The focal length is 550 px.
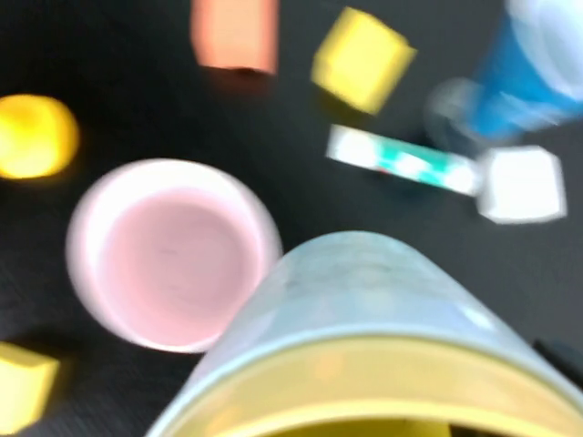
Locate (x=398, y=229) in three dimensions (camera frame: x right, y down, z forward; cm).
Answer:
(6.9, 0.3, 33.0)

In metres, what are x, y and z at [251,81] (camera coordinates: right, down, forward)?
(-0.019, -0.087, 0.332)

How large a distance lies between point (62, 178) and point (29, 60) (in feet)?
0.240

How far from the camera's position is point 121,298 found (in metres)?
0.311

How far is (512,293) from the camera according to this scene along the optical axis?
334 mm

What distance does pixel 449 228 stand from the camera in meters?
0.333

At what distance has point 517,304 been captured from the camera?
0.333 m

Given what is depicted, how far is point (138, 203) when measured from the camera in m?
0.315

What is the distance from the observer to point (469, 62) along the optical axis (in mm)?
356

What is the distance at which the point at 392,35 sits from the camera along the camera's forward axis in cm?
34.4

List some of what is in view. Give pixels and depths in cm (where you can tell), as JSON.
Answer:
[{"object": "light blue cup", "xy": [365, 291]}, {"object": "pink cup", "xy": [168, 259], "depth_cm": 31.5}]

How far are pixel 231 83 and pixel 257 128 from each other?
0.104 ft

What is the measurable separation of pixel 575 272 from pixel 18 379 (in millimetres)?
324

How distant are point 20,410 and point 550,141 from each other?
1.129 ft

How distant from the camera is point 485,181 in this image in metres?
0.337
